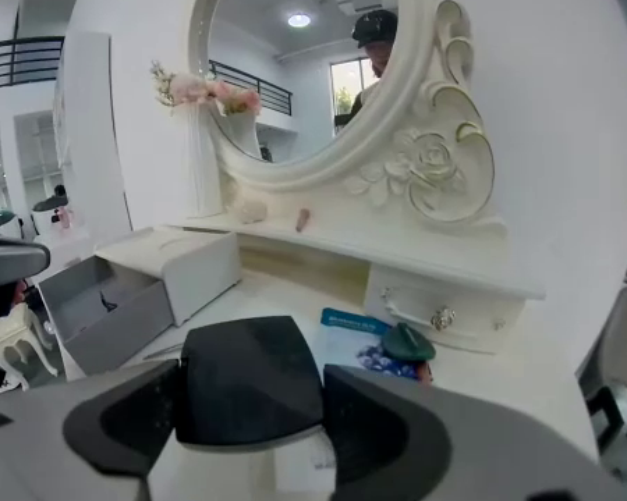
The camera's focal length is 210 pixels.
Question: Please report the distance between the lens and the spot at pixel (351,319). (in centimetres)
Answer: 24.7 cm

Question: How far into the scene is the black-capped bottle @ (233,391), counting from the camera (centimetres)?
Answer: 8.4 cm

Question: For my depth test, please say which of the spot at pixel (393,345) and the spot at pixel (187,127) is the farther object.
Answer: The spot at pixel (187,127)

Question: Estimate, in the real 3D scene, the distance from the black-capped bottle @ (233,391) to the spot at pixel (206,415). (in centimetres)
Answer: 1.7 cm

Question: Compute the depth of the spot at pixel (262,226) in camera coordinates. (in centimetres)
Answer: 32.2 cm

